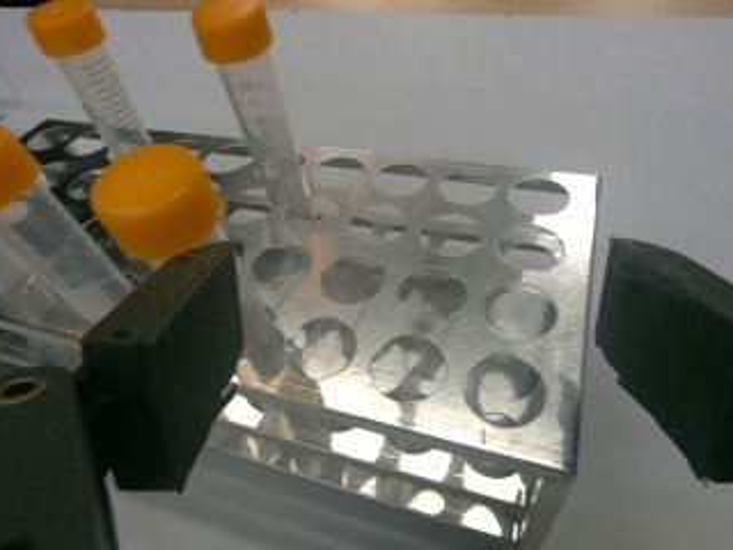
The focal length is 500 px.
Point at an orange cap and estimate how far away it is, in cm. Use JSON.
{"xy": [156, 205], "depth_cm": 8.8}
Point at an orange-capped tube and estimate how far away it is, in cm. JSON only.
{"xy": [65, 28], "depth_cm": 15.8}
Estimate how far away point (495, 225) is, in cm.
15.2
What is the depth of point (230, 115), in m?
0.363
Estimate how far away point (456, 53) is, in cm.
38.9
